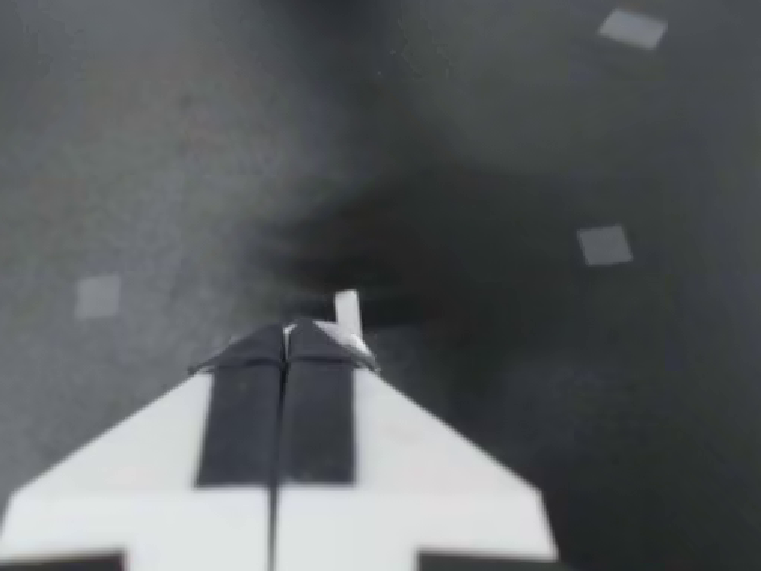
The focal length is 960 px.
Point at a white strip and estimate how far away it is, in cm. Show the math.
Location: (632, 29)
Opposite edges: (606, 21), (662, 37)
Size in the image = √((662 − 606)² + (37 − 21)²) = 58 px
True size ≈ 2.8 cm
Depth = focal length × true size ÷ size in the image = 960 × 2.8 ÷ 58 = 46.3 cm
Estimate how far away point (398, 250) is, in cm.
41.7
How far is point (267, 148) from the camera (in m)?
0.458
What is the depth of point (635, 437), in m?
0.356
